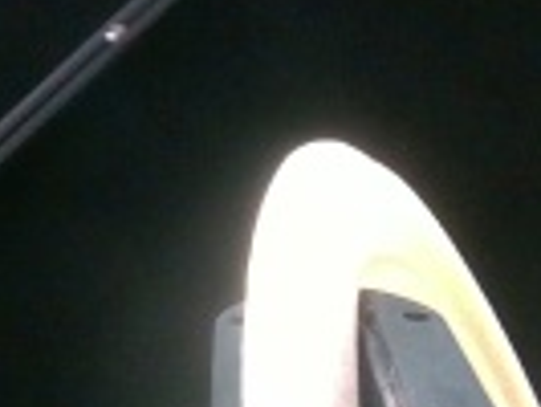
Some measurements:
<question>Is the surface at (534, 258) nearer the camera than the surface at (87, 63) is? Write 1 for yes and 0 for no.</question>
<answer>0</answer>
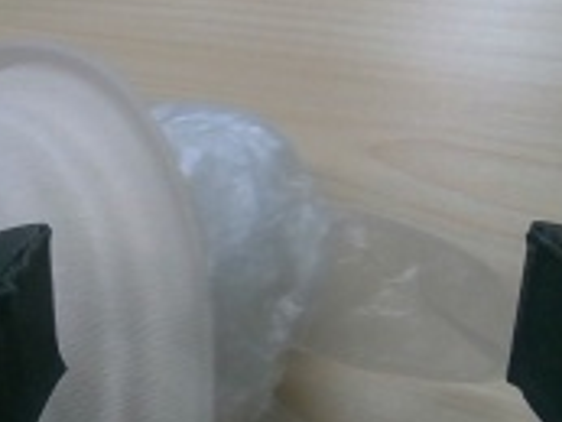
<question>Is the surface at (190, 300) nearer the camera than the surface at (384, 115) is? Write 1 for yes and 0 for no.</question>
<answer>1</answer>
